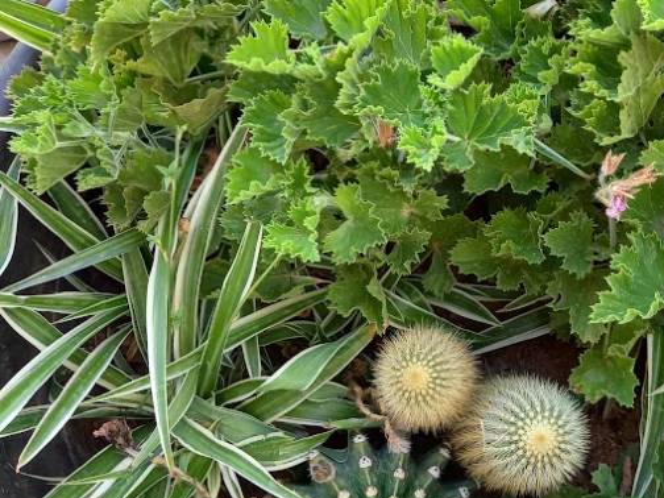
What width must the gripper clear to close on the cactus crown at (x=522, y=436)? Use meters. Number only.
0.070
Estimate the camera's range to the cactus crown at (x=522, y=436). Use meters. Number only.
0.763
the striped green and white leaf at (x=73, y=395) how wide
Use meters. Number only.
0.013
